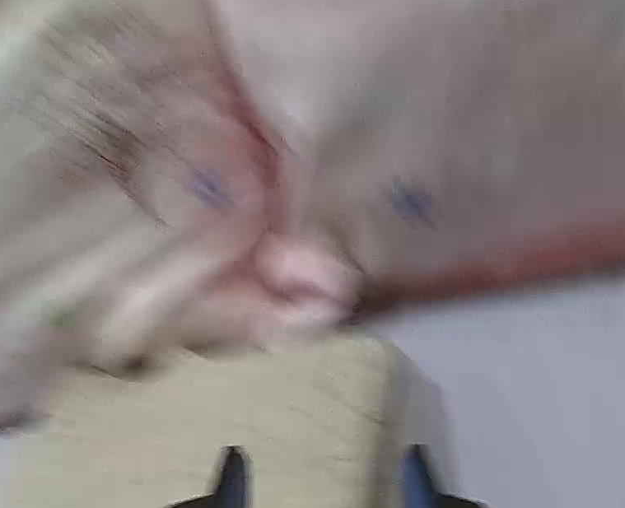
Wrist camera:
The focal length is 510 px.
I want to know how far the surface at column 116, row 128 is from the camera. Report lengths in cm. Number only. 29
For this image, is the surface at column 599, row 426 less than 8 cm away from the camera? nope
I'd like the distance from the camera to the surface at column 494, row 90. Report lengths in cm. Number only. 22
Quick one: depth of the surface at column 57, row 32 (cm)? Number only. 27
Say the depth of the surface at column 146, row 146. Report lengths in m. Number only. 0.30
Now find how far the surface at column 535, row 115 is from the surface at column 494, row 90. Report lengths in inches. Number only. 1
